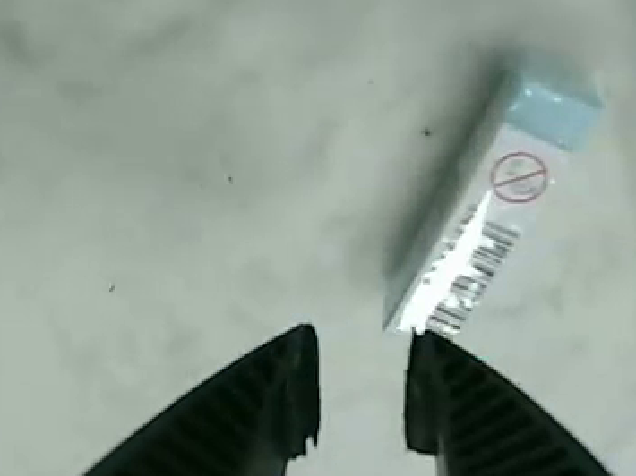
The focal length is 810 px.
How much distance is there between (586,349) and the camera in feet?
0.580

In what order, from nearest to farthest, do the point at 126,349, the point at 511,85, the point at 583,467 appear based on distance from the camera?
the point at 583,467 < the point at 511,85 < the point at 126,349

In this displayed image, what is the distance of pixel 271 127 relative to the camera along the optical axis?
166 mm

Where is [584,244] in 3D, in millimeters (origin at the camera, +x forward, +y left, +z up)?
(166, -56, -1)

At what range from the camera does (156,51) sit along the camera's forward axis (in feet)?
0.535

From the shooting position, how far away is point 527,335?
178mm

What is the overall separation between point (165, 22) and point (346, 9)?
0.036 metres

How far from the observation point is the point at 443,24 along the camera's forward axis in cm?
15.1

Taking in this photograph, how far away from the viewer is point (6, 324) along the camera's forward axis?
0.200 metres

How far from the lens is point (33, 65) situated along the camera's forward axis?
0.169 metres

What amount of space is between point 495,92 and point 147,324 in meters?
0.097

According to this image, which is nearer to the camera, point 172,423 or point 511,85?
point 172,423

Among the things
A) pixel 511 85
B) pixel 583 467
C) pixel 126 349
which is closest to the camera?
pixel 583 467

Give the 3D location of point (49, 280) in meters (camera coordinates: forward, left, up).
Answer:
(0.192, 0.062, -0.010)

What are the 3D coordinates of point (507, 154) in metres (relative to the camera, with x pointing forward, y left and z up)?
(0.149, -0.035, 0.016)

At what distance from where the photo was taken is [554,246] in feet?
0.548

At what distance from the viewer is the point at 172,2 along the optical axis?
15.8 cm

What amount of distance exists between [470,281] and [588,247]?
0.027 metres

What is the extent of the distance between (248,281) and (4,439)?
85 millimetres

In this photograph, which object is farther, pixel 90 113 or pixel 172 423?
pixel 90 113

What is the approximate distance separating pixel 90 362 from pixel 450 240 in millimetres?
97

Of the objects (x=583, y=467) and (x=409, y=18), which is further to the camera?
(x=409, y=18)

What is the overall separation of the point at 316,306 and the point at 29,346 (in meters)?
0.073
